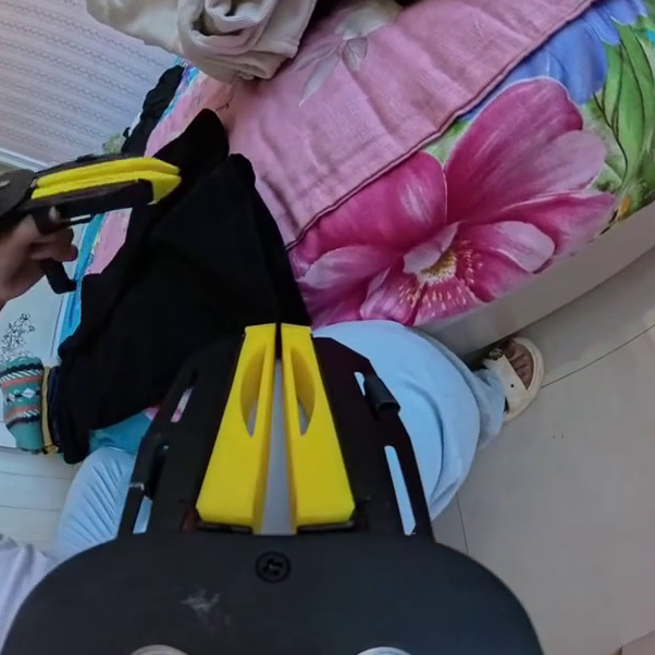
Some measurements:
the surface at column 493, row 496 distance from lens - 66.1 cm
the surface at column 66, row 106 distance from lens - 134.7 cm
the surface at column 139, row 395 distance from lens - 46.9 cm
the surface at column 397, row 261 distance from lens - 26.2 cm
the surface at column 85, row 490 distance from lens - 47.1 cm
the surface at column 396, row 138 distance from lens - 21.5 cm
